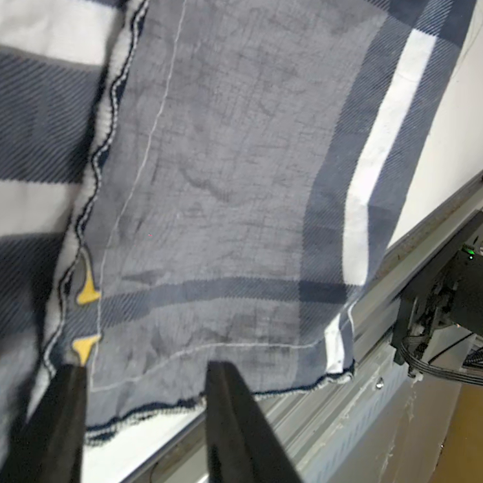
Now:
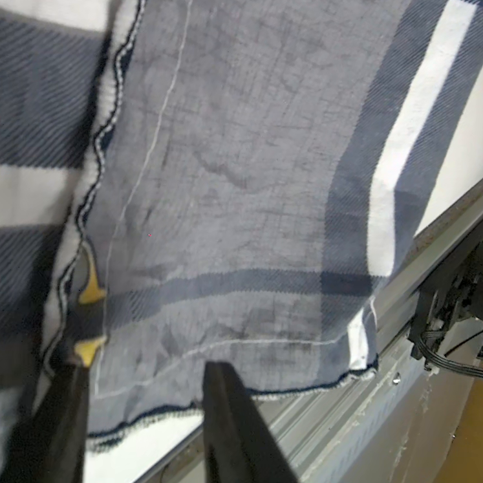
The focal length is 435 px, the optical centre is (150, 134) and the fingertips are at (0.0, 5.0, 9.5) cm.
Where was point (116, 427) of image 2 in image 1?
[108, 421]
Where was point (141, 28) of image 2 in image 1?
[133, 61]
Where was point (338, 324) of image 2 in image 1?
[315, 330]
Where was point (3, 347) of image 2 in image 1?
[11, 341]
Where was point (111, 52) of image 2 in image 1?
[108, 82]
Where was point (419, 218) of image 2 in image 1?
[391, 231]
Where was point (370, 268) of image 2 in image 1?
[345, 277]
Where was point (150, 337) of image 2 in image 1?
[140, 337]
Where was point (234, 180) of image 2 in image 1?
[217, 194]
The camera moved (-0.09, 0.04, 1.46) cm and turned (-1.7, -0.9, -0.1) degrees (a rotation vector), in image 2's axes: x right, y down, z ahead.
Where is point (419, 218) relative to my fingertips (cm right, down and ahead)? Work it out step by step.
In image 1: (391, 231)
Lens distortion: small
With the camera's turn undone = (391, 231) rotated by (1.7, 0.9, 0.1) degrees = (398, 219)
Parallax in x = 398 - 419 = -21 px
Pixels from centre = 398 - 150 = 248 px
Depth = (focal length * move right - pixels from centre * move ahead) / parallax = (435 * (-0.09) - 248 * 1.46) / (-21) = (-39.15 - 362.08) / (-21) = -401.23 / (-21) = 19.1 cm
Right of the camera ≈ 11.8 cm
Down from the camera ≈ 3.5 cm
Offset = (right, down, depth) - fingertips = (11.8, 3.5, 19.1) - (0.0, 5.0, 9.5) = (11.8, -1.5, 9.6) cm
Between the fingers? no
